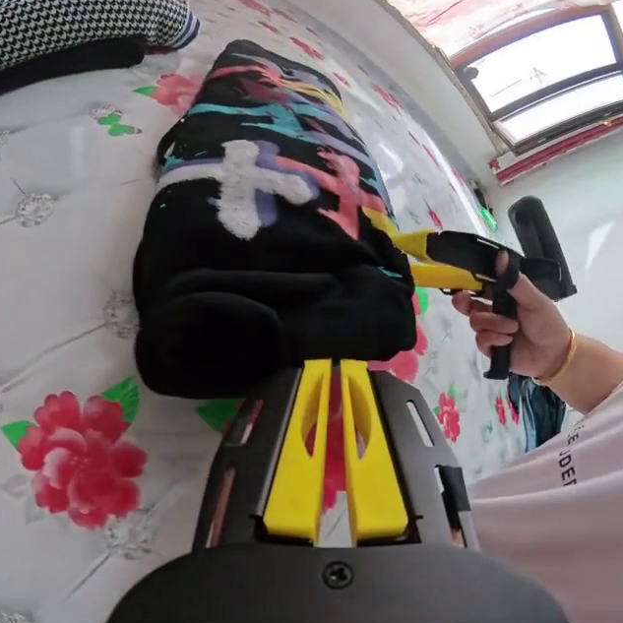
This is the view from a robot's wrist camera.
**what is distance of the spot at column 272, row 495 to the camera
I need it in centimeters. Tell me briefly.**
The camera sees the spot at column 272, row 495 at a depth of 6.1 cm.

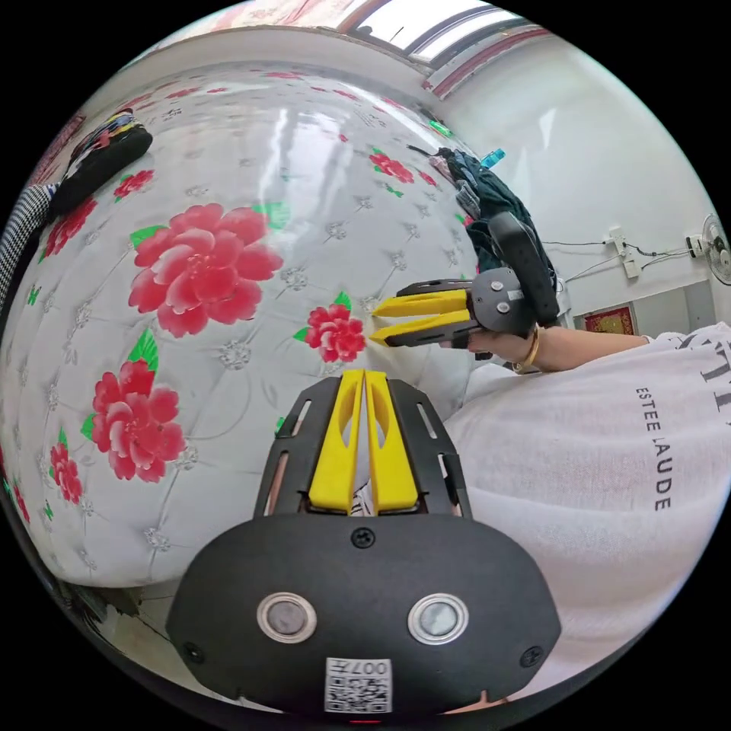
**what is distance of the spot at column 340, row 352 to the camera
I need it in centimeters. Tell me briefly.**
The camera sees the spot at column 340, row 352 at a depth of 23.1 cm.

